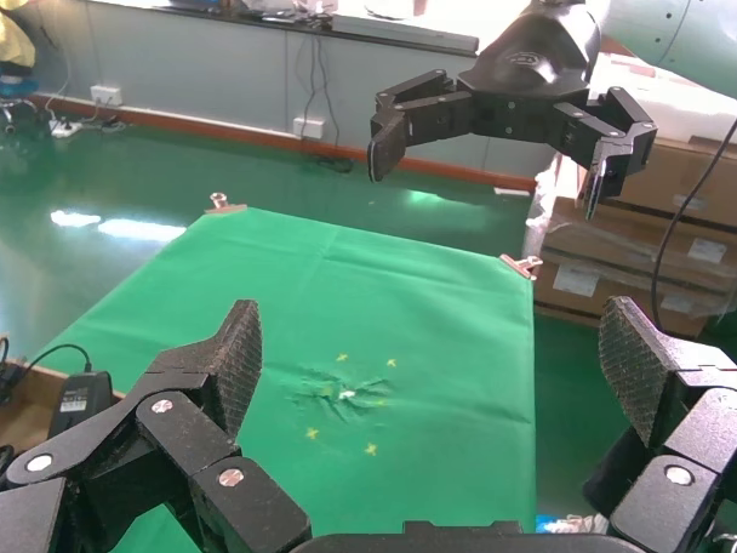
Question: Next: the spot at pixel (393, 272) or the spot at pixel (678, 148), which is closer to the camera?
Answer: The spot at pixel (393, 272)

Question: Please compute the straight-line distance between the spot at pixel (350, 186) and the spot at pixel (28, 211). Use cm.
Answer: 145 centimetres

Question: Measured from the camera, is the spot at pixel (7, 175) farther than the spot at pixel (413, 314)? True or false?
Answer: True

